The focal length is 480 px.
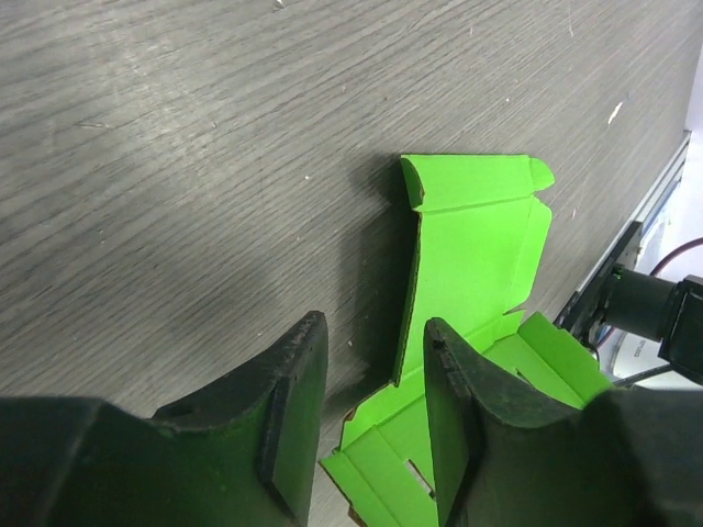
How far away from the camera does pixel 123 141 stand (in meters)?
0.117

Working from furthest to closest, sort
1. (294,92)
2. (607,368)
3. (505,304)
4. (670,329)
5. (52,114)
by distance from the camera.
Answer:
1. (607,368)
2. (670,329)
3. (505,304)
4. (294,92)
5. (52,114)

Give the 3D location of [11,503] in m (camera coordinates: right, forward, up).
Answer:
(-0.021, 0.031, -0.015)

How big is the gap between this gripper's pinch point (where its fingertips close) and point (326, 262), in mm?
39

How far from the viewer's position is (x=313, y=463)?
11.5 cm

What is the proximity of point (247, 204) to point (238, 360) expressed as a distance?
0.176 feet

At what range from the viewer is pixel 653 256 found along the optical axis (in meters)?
0.654

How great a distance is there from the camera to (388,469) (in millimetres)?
204

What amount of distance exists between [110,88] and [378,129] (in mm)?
94

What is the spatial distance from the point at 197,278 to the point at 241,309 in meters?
0.020

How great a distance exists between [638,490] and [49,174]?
4.77 inches

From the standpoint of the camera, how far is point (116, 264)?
125 millimetres

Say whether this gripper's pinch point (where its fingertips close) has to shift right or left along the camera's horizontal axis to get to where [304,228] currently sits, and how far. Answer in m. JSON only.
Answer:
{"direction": "left", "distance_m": 0.023}

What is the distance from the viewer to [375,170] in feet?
0.605

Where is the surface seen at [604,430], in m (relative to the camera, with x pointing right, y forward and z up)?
(0.019, 0.034, -0.012)

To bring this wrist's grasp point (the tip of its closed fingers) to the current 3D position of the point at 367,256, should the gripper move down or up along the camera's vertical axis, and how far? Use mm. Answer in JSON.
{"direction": "up", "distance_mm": 22}

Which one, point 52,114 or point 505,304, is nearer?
point 52,114

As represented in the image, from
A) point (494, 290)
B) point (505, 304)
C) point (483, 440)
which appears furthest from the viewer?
point (505, 304)

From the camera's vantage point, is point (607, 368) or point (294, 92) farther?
point (607, 368)

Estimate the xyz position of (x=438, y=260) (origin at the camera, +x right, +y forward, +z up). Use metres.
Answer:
(0.038, 0.206, 0.001)

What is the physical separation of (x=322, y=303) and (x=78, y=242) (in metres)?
0.089

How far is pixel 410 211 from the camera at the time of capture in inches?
8.22

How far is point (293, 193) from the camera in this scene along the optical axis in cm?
15.9

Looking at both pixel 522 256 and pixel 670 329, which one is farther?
pixel 670 329

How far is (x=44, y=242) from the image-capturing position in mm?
111

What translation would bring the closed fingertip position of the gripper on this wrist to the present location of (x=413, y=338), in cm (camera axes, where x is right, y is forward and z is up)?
(2.1, 6.5, -1.5)

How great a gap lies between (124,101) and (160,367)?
0.074 metres
